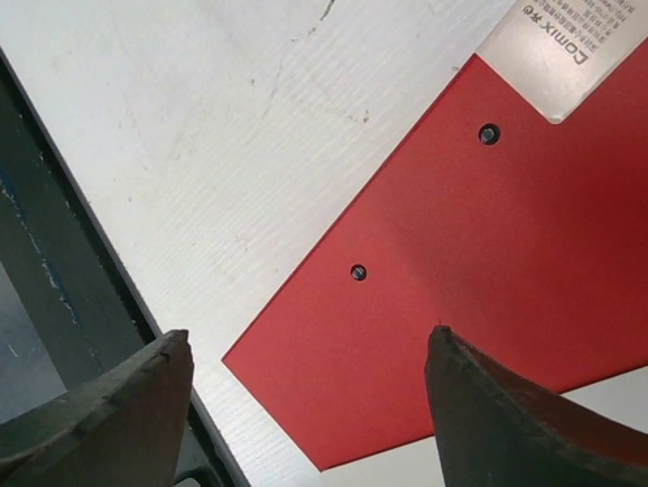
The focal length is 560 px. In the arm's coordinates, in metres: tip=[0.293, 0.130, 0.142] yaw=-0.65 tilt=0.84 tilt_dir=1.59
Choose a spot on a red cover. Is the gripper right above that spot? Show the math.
Red cover: at (609, 240)
Going straight down, the gripper lands at: (461, 262)
Error right in the image ≈ 0.055 m
Error up in the image ≈ 0.015 m
Image right, in the arm's axes = (cos(yaw), sin(yaw)) = (cos(-0.65), sin(-0.65)) = (0.796, -0.605)
Image up, in the arm's axes = (-sin(yaw), cos(yaw)) = (0.605, 0.796)
Move = error right × image right + error up × image up = 0.055 × (0.796, -0.605) + 0.015 × (0.605, 0.796) = (0.053, -0.021) m
New position = tip + move = (0.293, 0.130) + (0.053, -0.021) = (0.346, 0.109) m
Length of the move = √(0.053² + (-0.021)²) = 0.057 m
Lined up (within 0.02 m)? 0.057 ≥ 0.02, so no
